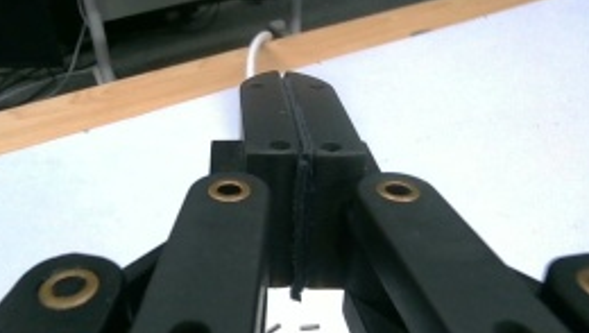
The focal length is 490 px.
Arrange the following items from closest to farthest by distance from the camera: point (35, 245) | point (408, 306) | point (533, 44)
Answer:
point (408, 306) → point (35, 245) → point (533, 44)

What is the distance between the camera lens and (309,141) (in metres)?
0.092

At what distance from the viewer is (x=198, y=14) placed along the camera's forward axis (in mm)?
2287

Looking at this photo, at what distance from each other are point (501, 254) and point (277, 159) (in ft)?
0.708

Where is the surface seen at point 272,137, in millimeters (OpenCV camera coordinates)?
(-4, -6, 93)

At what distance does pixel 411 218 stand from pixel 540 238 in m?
0.236

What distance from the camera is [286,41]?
1.651ft

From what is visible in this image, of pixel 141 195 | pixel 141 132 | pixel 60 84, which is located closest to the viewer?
pixel 141 195

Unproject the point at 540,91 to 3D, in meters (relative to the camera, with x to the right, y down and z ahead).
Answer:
(0.191, -0.059, 0.400)

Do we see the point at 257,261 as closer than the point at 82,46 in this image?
Yes

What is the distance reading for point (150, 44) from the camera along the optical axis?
2023 millimetres

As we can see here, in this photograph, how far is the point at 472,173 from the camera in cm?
32.0

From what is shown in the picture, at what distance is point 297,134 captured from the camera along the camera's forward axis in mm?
95

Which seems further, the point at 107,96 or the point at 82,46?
the point at 82,46

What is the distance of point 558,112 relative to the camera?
14.83 inches

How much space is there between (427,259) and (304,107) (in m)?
0.051

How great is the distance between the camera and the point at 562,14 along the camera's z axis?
1.713 feet

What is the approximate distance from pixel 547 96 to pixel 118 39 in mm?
1988

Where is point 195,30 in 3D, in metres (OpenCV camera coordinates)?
(-0.442, -0.608, 2.139)

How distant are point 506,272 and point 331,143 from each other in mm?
38

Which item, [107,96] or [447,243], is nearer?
[447,243]

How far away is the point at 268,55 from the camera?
1.556 feet

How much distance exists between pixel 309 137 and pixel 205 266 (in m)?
0.039
